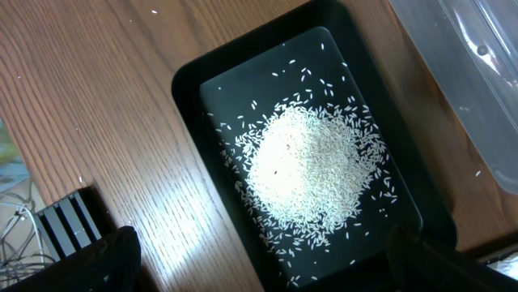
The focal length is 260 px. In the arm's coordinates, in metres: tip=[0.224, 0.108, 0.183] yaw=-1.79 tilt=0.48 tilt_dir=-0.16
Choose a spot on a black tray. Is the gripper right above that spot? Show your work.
Black tray: pixel (216, 90)
Spot straight below the gripper: (266, 181)
Offset right in the image ≈ -0.055 m
Offset up in the image ≈ 0.098 m
Image right, in the arm's axes = (cos(yaw), sin(yaw)) = (cos(-1.79), sin(-1.79)) = (-0.217, -0.976)
Image up, in the arm's axes = (-sin(yaw), cos(yaw)) = (0.976, -0.217)
Move = offset right × image right + offset up × image up = -0.055 × (-0.217, -0.976) + 0.098 × (0.976, -0.217) = (0.108, 0.032) m
New position = tip + move = (0.224, 0.108) + (0.108, 0.032) = (0.332, 0.140) m
Length of the move = √(0.108² + 0.032²) = 0.113 m
Lined up (within 0.02 m)? 0.113 ≥ 0.02, so no
